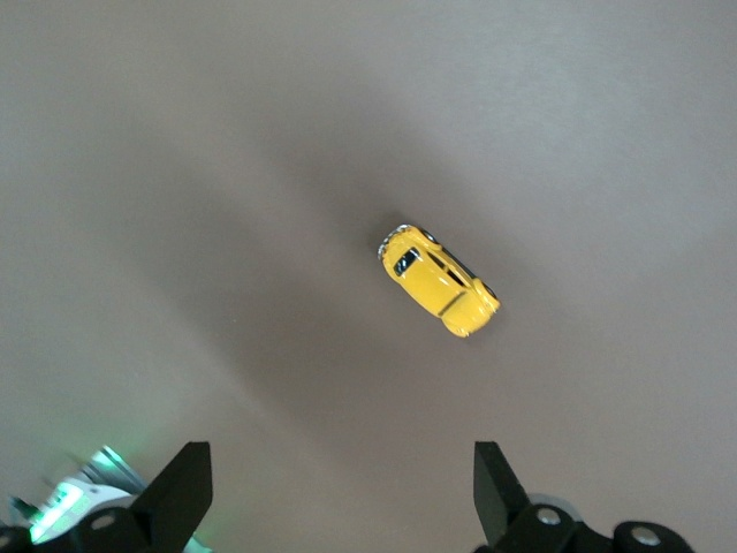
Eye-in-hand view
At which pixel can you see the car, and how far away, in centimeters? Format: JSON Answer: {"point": [441, 281], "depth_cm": 34.9}
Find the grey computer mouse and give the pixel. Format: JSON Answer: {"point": null}
